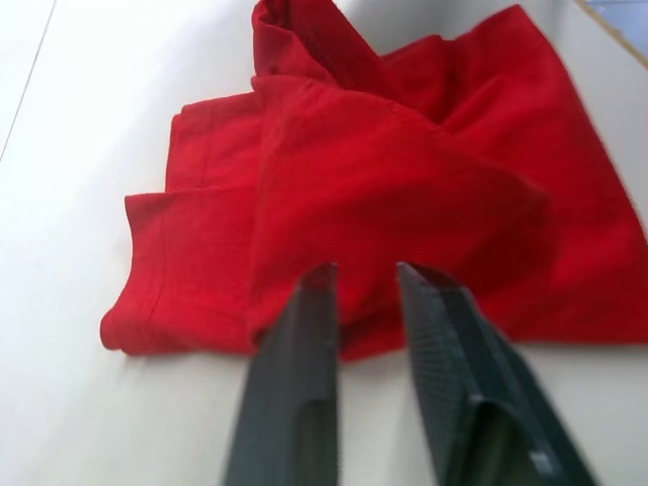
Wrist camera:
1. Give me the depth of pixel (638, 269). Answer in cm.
Estimated at 12.3 centimetres.
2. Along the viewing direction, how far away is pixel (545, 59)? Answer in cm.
About 17.0 centimetres.
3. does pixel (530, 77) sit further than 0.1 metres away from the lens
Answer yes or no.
yes
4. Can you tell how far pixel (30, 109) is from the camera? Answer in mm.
Depth: 283 millimetres.
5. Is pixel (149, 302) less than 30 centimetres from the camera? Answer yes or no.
yes
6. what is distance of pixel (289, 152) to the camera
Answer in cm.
I'd estimate 12.6 centimetres.
